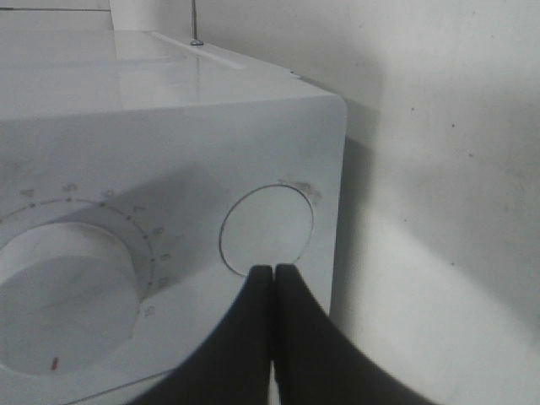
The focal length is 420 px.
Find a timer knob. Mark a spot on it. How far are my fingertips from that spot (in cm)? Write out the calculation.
Where the fingertips would meet: pixel (270, 295), depth ≈ 12.0 cm
Timer knob: pixel (70, 299), depth ≈ 10.5 cm
Ahead = object depth - fingertip depth = 10.5 - 12.0 = -1.5 cm
Right of the fingertips ≈ -5.0 cm
Down from the fingertips ≈ -0.3 cm
Total distance = √(ahead² + right² + down²) = √((-1.5)² + (-5.0)² + (-0.3)²) = 5.2 cm
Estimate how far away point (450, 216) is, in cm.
13.0
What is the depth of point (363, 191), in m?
0.168
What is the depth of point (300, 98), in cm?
13.4
